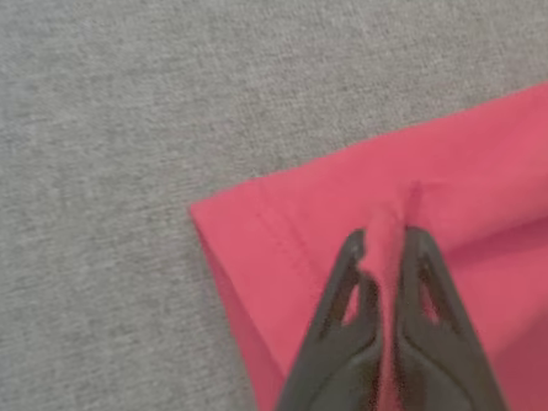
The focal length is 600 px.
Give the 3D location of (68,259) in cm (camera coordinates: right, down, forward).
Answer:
(-4.8, 1.3, 15.5)

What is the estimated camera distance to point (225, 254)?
15.0 cm

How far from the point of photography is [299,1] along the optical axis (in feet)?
0.601

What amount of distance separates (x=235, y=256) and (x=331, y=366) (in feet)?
0.249

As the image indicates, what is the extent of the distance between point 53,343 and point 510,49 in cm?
15.3

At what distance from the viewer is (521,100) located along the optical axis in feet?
0.547

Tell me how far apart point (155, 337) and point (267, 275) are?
1.18 inches

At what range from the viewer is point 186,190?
162mm

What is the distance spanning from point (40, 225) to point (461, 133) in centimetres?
11.1

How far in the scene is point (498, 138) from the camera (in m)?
0.163

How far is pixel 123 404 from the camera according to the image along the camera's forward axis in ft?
0.477

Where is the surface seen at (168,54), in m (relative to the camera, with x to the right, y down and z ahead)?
(-0.029, -0.042, 0.174)

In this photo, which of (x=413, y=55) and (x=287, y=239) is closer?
(x=287, y=239)

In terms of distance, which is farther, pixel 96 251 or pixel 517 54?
pixel 517 54

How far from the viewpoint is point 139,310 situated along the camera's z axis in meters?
0.152

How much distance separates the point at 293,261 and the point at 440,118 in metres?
0.060

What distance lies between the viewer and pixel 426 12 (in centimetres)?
18.5

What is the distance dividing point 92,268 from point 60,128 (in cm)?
3.8

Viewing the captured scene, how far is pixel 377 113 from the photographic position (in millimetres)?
172

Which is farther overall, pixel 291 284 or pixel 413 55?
pixel 413 55

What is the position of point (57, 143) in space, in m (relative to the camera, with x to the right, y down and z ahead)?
(-0.054, -0.016, 0.164)
